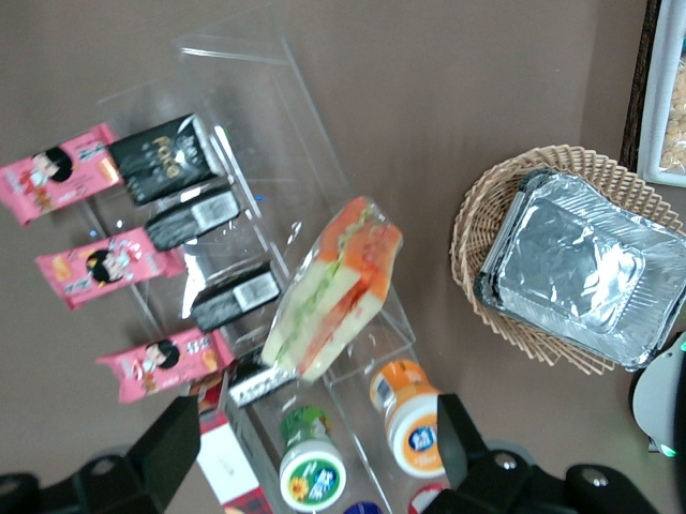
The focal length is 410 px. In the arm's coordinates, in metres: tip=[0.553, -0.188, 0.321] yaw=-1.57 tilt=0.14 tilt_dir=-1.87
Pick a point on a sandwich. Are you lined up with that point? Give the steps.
Sandwich: at (333, 284)
Spot straight below the gripper: (310, 315)
Offset right in the picture ~ 0.013 m
Offset up in the picture ~ 0.025 m
Picture right, in the arm's axes = (cos(yaw), sin(yaw)) = (cos(-1.57), sin(-1.57)) = (0.001, -1.000)
Picture up, in the arm's axes = (-sin(yaw), cos(yaw)) = (1.000, 0.001)
Move = offset right * picture right + offset up * picture up = 0.013 * (0.001, -1.000) + 0.025 * (1.000, 0.001) = (0.025, -0.013) m
Target = tip + move = (0.553, -0.188) + (0.025, -0.013) = (0.578, -0.201) m
Length of the move = sqrt(0.025**2 + (-0.013)**2) = 0.028 m
Lined up (within 0.02 m)? 0.028 >= 0.02, so no
